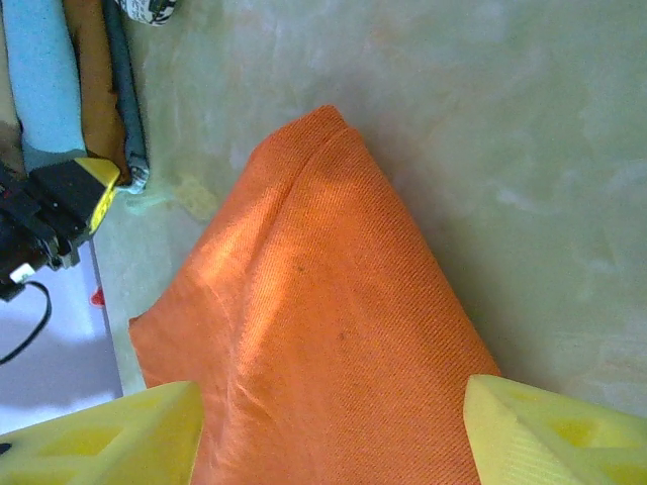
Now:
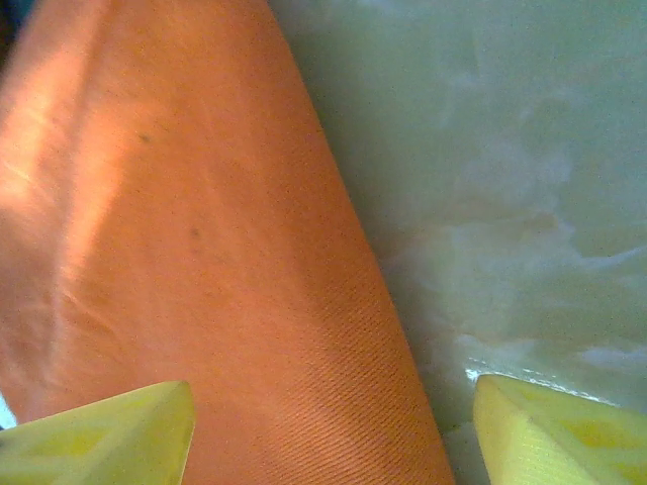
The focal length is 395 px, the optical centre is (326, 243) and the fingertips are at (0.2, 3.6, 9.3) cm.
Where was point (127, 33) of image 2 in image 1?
[293, 207]
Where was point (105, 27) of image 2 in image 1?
[278, 204]
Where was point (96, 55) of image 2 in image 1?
[270, 220]
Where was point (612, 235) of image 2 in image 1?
out of view
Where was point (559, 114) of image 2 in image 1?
out of view
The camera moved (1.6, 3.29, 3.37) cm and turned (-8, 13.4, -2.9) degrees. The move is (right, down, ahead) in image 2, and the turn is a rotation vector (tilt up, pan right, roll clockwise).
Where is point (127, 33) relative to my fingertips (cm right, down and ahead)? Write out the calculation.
Match in image 1: (293, 207)
Lens distortion: small
Corrected for the turn = (293, 207) rotated by (8, -13.4, 2.9) degrees = (198, 143)
Shift in y = 143 - 33 = 110 px
Pixels from centre = 143 - 243 = -100 px
Depth = (focal length · move down - pixels from centre · move ahead) / shift = (395 · 3.29 - (-100) · 3.37) / 110 = (1299.55 - (-337)) / 110 = 1636.55 / 110 = 14.9 cm
Right of the camera = (x - centre x) · depth / focal length = (127 - 326) · 14.9 / 395 = -7.5 cm
Down from the camera = (y - centre y) · depth / focal length = (33 - 243) · 14.9 / 395 = -7.9 cm
Offset = (right, down, depth) - fingertips = (-7.5, -7.9, 14.9) - (0.2, 3.6, 9.3) = (-7.7, -11.5, 5.6) cm
Would the fingertips close on that exact spot? no
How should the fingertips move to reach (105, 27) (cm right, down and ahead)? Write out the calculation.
Match in image 1: (278, 204)
Lens distortion: small
Corrected for the turn = (278, 204) rotated by (8, -13.4, 2.9) degrees = (181, 138)
Shift in y = 138 - 27 = 111 px
Pixels from centre = 138 - 243 = -105 px
Depth = (focal length · move down - pixels from centre · move ahead) / shift = (395 · 3.29 - (-105) · 3.37) / 111 = (1299.55 - (-353.85)) / 111 = 1653.4 / 111 = 14.9 cm
Right of the camera ≈ -8.5 cm
Down from the camera ≈ -8.2 cm
Offset = (right, down, depth) - fingertips = (-8.5, -8.2, 14.9) - (0.2, 3.6, 9.3) = (-8.7, -11.8, 5.6) cm
Would the fingertips close on that exact spot? no
